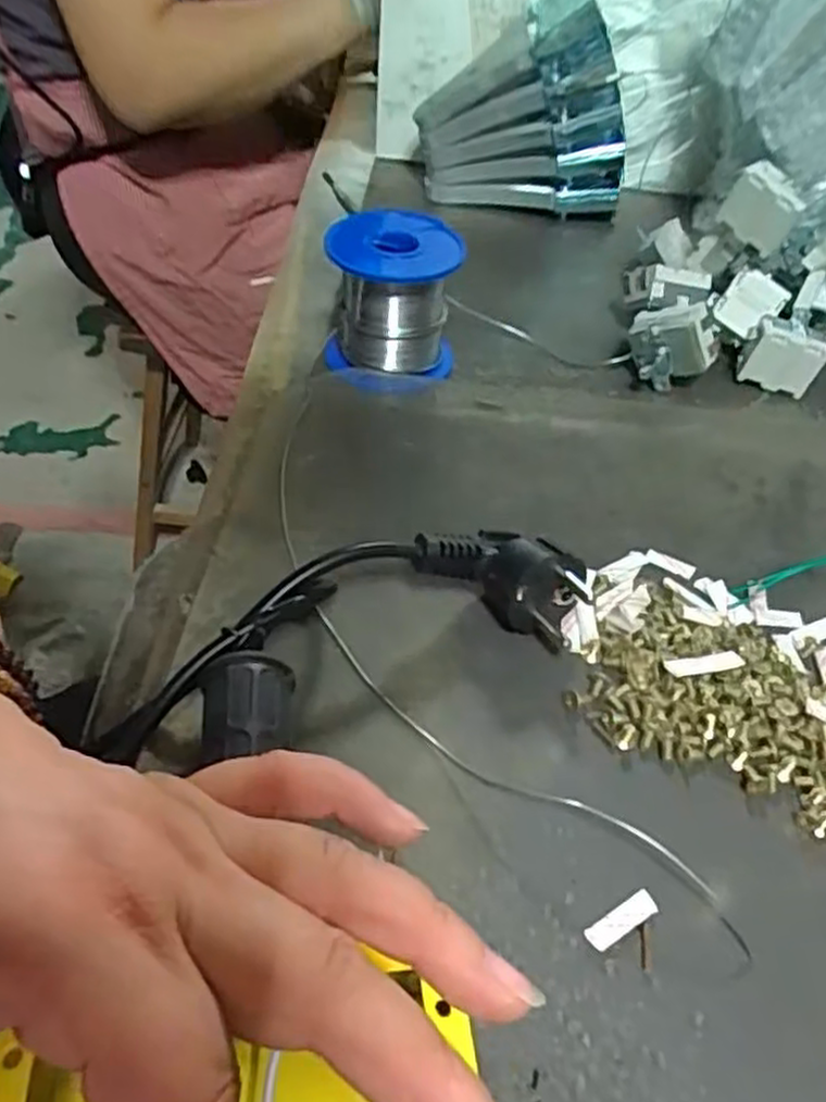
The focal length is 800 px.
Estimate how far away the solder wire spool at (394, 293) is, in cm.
39.5
